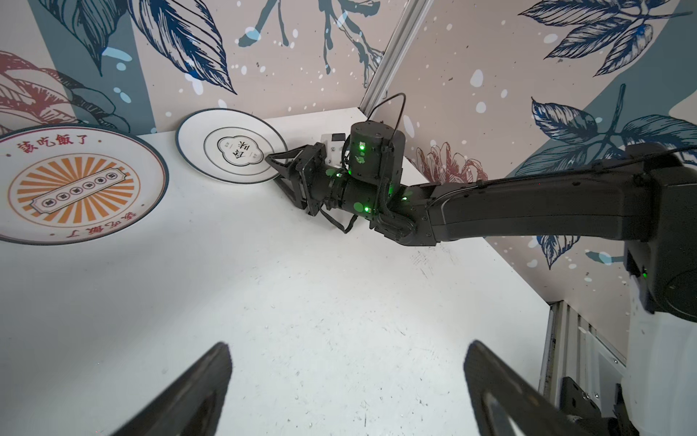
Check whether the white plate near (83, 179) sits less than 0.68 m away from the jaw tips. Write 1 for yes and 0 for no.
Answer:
1
